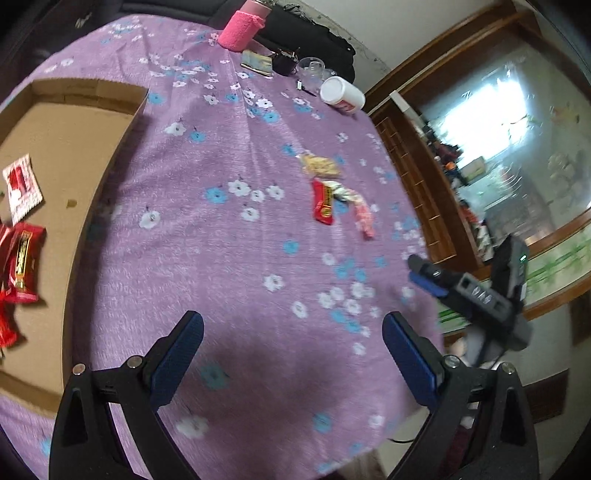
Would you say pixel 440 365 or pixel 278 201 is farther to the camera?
pixel 278 201

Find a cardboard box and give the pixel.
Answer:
(55, 122)

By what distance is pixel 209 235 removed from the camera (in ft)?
0.666

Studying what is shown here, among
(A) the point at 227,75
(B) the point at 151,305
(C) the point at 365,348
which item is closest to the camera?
(B) the point at 151,305

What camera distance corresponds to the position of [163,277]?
0.532 ft

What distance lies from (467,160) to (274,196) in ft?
4.401

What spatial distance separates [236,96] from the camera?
0.301 meters

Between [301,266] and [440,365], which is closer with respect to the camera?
[440,365]

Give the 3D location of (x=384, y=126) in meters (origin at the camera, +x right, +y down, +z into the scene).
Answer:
(0.585, -0.784, 1.225)

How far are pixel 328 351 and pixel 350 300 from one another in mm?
78

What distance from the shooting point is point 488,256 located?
2.433 ft

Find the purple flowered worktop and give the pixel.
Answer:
(228,259)

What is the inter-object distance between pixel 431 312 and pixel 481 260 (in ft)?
2.070

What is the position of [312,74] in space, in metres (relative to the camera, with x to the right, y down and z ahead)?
(0.051, -0.468, 0.477)

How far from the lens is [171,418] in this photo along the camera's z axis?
116mm

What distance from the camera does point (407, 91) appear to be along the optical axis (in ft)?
3.631

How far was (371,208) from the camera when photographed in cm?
40.9

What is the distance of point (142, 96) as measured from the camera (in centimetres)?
16.7

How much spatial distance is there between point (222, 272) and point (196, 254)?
0.093 ft
